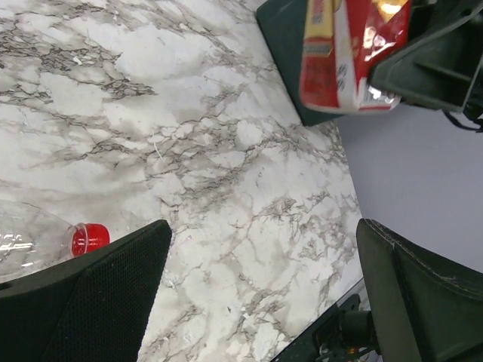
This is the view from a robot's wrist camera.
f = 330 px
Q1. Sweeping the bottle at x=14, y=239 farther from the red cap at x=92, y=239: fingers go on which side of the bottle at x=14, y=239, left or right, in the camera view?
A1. right

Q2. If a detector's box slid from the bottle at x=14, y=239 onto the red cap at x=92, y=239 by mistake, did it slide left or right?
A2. right

